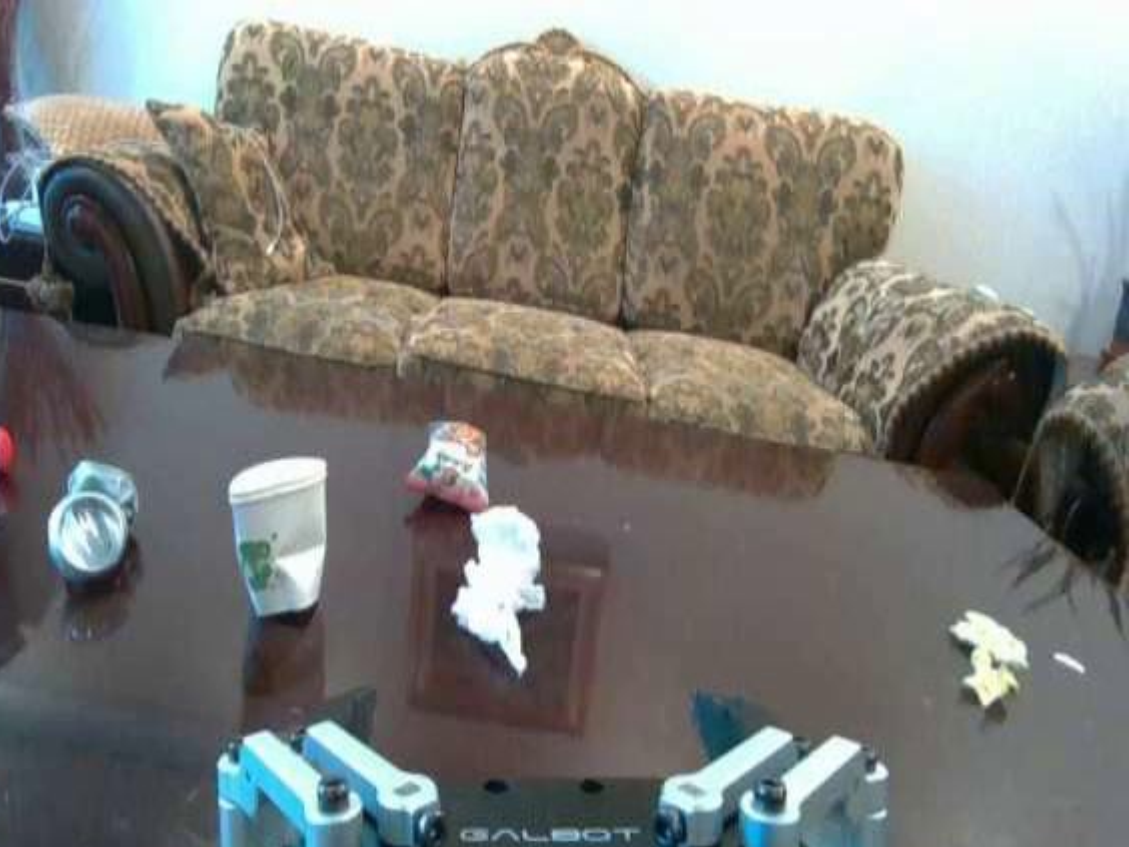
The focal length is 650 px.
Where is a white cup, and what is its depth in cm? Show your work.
Location: (277, 495)
Edge pixels: (235, 536), (325, 536)
Span in pixels = 325 - 235 = 90 px
Real span ~ 6.7 cm
Distance = focal length * real span / span in pixels = 650 * 6.7 / 90 = 48.4 cm
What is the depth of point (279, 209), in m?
1.723
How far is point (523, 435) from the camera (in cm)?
91.2
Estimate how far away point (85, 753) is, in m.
0.374
